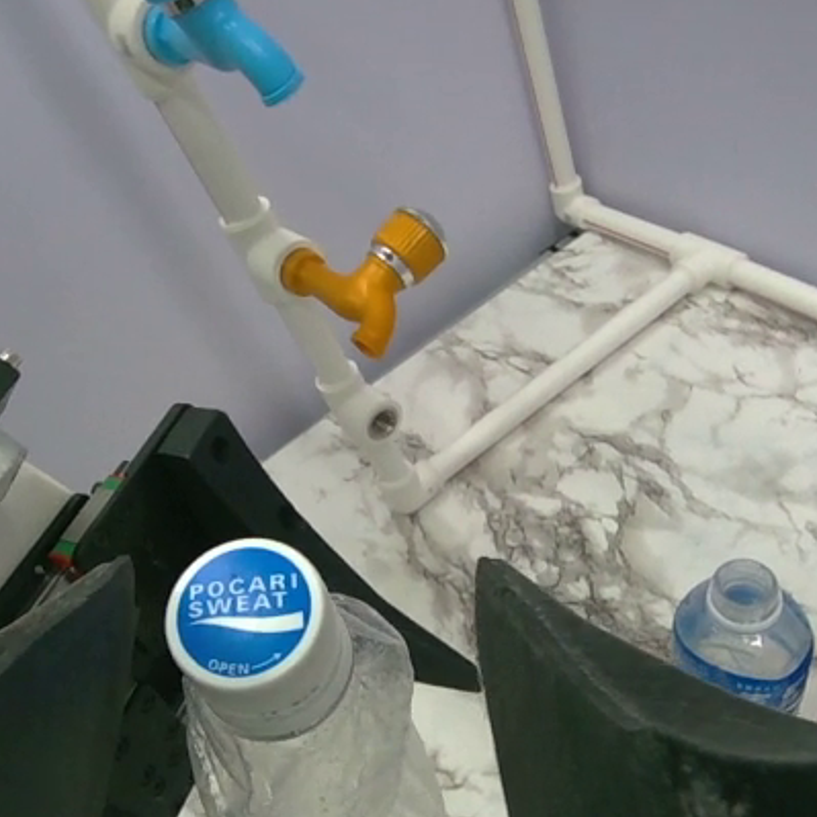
Prompt: Which one is farther, camera-wise: the blue-labelled bottle at x=744, y=637 or the white cap at x=256, y=633?
Response: the blue-labelled bottle

Prompt: Before I do anything, I need to know how wide the white cap at x=256, y=633 is.
Response: 2.9 centimetres

